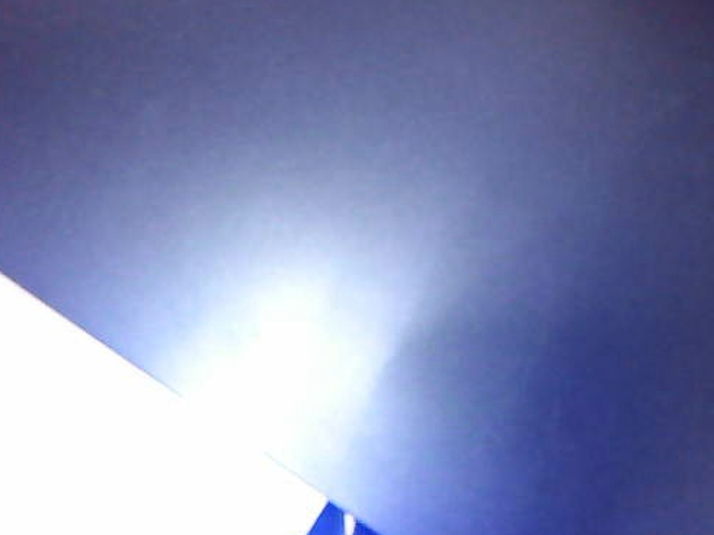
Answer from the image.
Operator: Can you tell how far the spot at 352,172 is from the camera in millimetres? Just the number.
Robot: 95
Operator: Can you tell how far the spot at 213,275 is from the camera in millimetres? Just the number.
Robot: 97
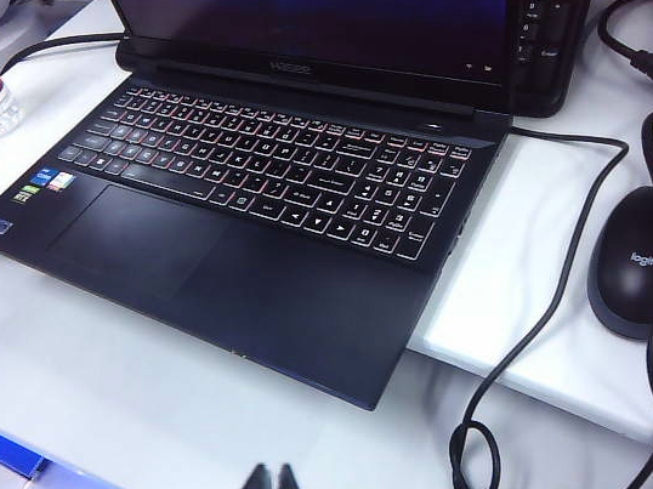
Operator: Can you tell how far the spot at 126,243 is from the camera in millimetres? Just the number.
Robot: 393
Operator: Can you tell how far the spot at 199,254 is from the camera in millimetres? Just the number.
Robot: 373
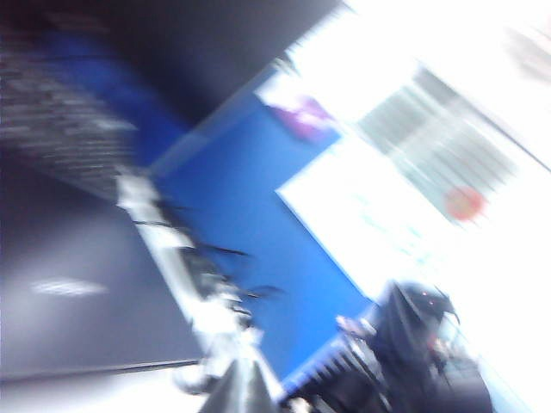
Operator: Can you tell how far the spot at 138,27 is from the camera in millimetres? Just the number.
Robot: 514
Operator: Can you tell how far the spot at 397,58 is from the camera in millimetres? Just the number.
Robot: 899
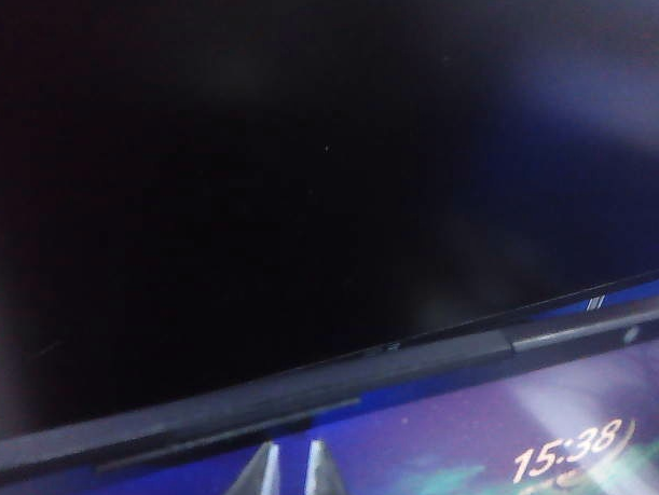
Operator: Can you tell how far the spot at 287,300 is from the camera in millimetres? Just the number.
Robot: 239
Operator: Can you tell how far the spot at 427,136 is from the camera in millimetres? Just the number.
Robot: 226
